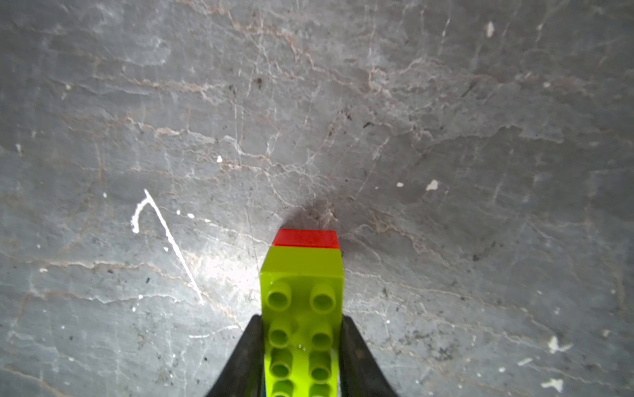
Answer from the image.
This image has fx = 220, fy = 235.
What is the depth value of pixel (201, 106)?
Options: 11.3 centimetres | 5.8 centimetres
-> 11.3 centimetres
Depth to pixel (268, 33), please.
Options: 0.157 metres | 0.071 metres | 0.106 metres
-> 0.106 metres
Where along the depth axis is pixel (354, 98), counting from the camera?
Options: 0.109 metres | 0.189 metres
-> 0.109 metres
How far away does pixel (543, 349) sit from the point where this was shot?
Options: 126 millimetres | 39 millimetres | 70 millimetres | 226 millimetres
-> 126 millimetres
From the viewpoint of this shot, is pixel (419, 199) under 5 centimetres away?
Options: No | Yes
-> No
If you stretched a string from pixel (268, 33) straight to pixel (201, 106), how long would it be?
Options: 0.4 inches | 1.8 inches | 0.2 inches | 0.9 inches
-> 1.8 inches
